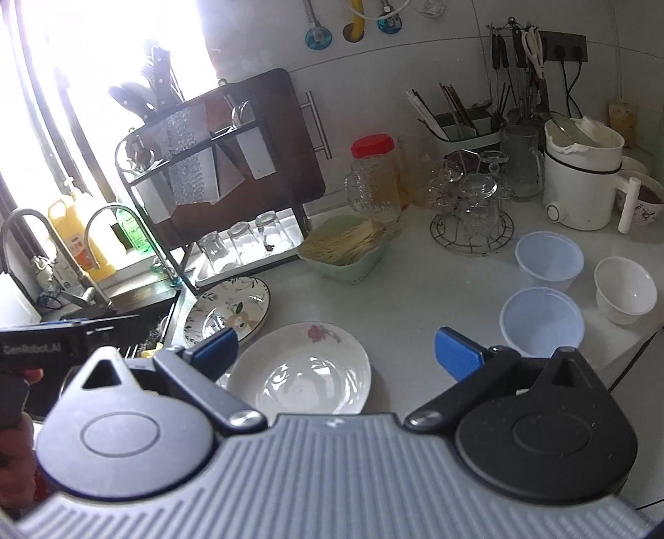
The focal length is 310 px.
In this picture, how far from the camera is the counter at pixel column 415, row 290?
483 mm
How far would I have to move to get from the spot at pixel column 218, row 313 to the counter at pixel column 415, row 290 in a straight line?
371 mm
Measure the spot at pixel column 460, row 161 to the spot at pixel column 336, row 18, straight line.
390 mm
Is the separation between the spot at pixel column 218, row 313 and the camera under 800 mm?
yep
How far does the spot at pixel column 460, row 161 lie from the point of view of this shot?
513 mm
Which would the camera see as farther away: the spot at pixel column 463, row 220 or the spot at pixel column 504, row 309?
the spot at pixel column 463, row 220
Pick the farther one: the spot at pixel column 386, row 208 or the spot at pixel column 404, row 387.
the spot at pixel column 386, row 208
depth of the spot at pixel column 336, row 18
494 mm
